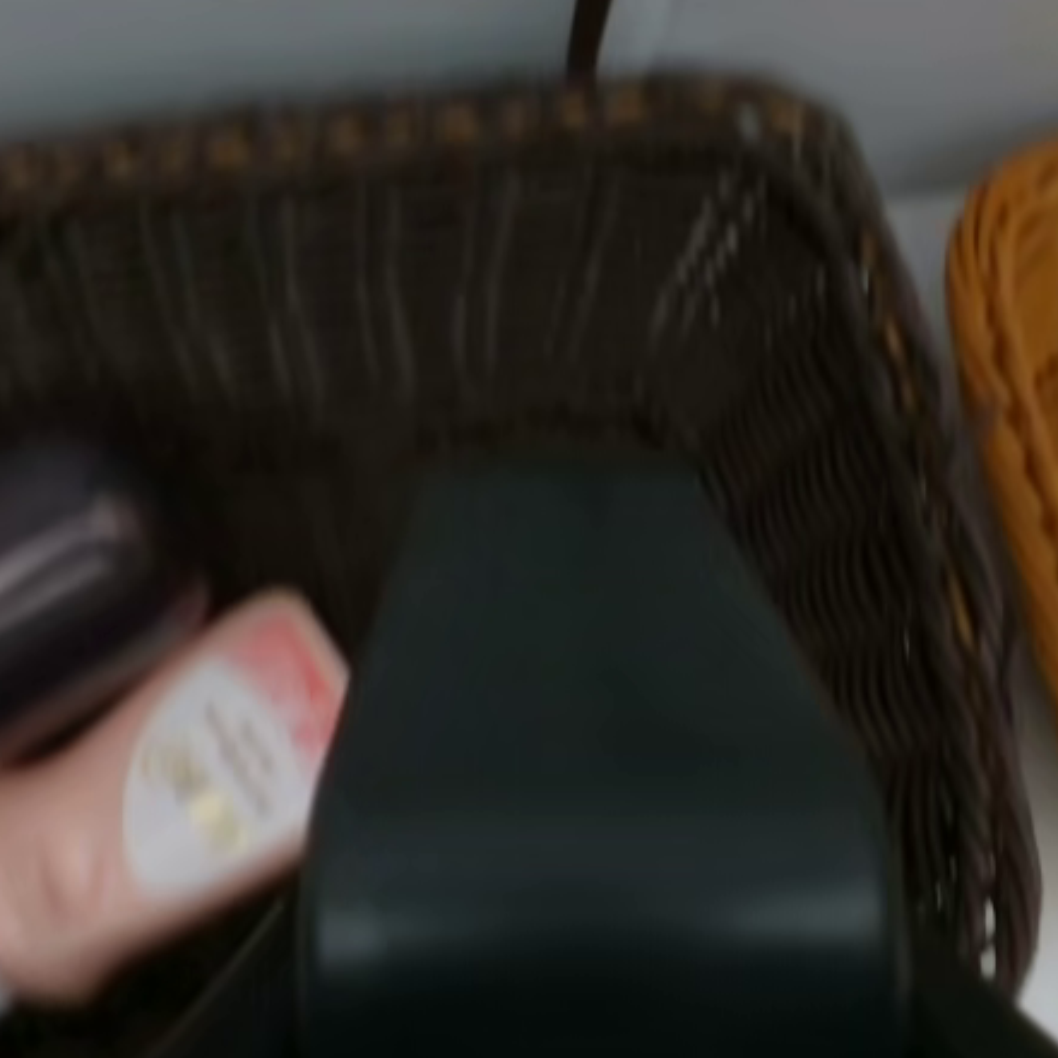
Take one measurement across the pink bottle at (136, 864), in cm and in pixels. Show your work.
Actual size: about 4.8 cm
Endpoints: (60, 753), (181, 929)
Size in the image = sqrt((181 - 60)^2 + (929 - 753)^2) = 214 px
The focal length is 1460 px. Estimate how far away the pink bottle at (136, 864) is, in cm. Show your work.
Depth = focal length * actual size / size in the image = 1460 * 4.8 / 214 = 32.7 cm
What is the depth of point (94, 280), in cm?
31.1
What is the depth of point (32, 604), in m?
0.303
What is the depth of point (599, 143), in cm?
30.1
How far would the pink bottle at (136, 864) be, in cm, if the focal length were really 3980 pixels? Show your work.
Depth = focal length * actual size / size in the image = 3980 * 4.8 / 214 = 89.3 cm
